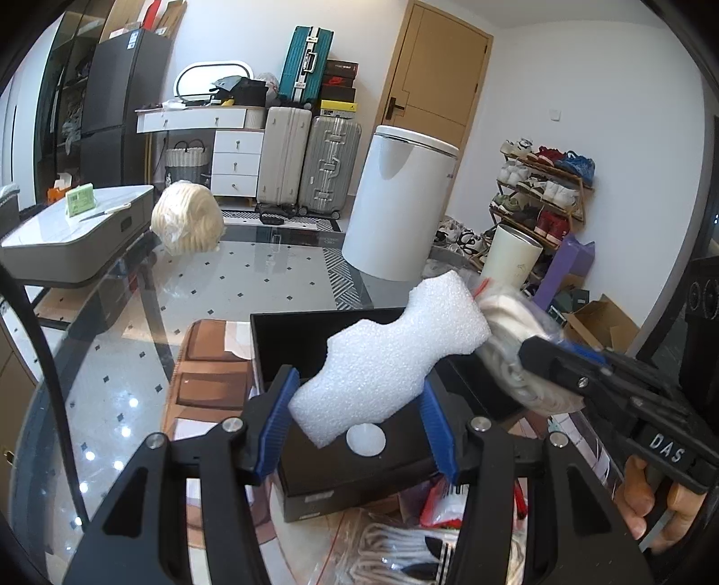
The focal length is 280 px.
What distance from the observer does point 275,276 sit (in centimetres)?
35.9

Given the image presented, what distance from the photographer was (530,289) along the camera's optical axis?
1.48 metres

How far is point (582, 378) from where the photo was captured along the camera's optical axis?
93 mm

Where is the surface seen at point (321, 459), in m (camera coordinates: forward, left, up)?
(0.167, 0.025, -0.111)

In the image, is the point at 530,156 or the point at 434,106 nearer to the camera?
the point at 530,156

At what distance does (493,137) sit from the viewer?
190.0cm

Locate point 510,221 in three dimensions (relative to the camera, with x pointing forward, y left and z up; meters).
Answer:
(1.588, -1.014, 0.515)

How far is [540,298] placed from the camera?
131.8 centimetres

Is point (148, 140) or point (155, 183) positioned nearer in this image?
point (148, 140)

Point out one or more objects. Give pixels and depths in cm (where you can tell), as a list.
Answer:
- glass table (135, 315)
- black box (315, 342): 19.7 cm

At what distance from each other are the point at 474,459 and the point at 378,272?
14.53 inches

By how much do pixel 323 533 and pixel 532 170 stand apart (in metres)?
1.97

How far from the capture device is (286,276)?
0.37 m

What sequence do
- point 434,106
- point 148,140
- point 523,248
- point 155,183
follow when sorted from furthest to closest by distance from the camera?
point 434,106 → point 155,183 → point 148,140 → point 523,248

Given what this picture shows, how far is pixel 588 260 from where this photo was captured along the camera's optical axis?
45.15 inches

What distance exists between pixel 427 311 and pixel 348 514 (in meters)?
0.14

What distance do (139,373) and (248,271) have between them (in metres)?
0.21

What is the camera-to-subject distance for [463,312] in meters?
0.12
